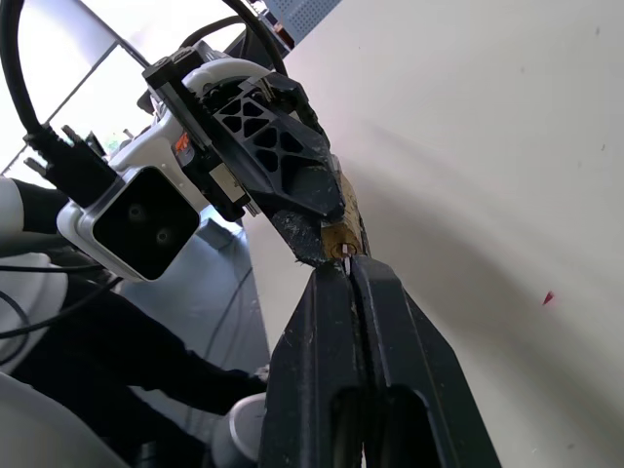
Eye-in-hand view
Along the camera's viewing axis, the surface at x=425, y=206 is 10.6in out.
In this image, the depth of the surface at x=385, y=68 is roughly 16.5in.
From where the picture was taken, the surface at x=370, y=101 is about 15.8in away.
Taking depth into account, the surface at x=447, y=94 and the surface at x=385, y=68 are 4.6in apart.
